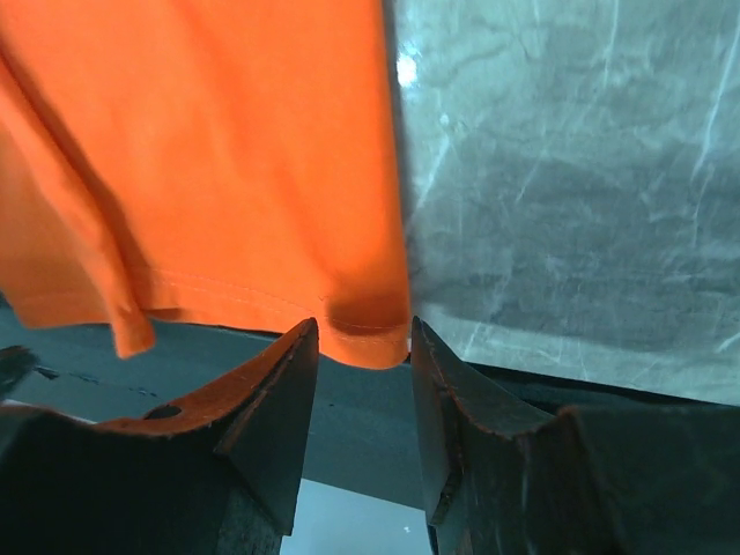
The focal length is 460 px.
How long is a straight line from the fingertips to the orange cloth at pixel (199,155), in cm?
Answer:
7.8
